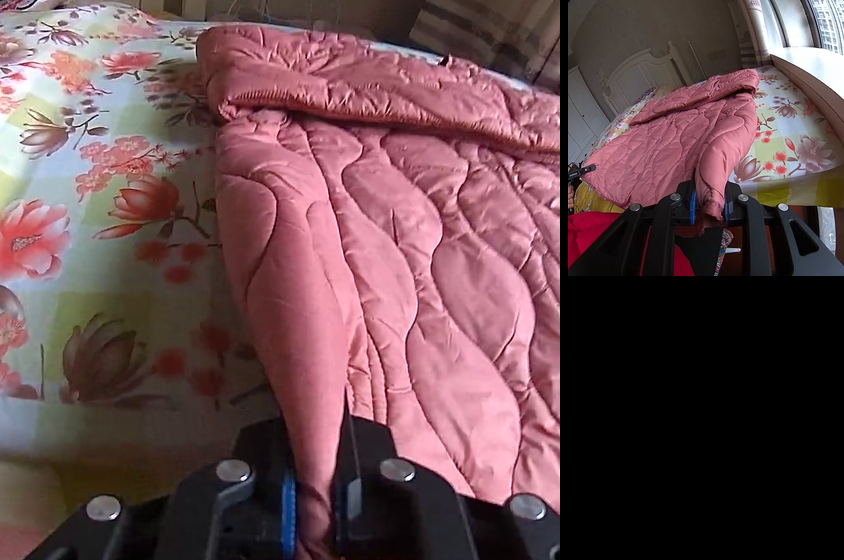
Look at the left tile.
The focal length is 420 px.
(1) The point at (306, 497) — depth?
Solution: Roughly 7.7 centimeters.
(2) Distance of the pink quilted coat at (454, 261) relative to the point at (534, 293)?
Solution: My estimate is 4.6 centimeters.
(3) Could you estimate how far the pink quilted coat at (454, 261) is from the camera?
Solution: Roughly 20.0 centimeters.
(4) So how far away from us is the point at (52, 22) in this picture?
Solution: About 43.0 centimeters from the camera.
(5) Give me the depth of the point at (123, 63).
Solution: About 43.8 centimeters from the camera.
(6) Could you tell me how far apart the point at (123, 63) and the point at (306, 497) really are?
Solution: It comes to 51.3 centimeters.
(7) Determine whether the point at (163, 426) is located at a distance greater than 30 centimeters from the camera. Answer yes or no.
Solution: no
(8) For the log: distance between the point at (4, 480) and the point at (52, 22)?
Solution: I'd say 55.0 centimeters.
